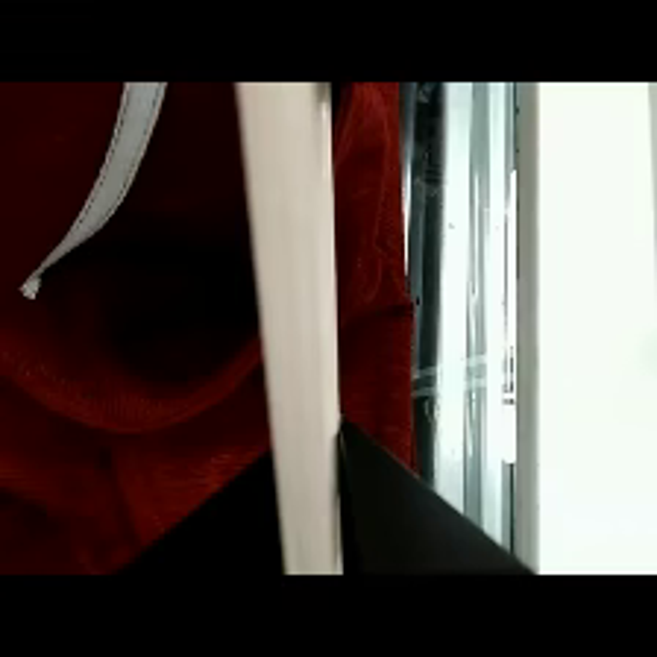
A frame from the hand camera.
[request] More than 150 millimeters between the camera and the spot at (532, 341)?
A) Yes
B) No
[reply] A) Yes
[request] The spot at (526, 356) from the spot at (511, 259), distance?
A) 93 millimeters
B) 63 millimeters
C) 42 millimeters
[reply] C) 42 millimeters
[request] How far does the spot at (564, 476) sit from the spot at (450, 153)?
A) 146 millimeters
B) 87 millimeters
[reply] A) 146 millimeters
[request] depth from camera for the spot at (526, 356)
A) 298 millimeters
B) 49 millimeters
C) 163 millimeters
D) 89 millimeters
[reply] A) 298 millimeters
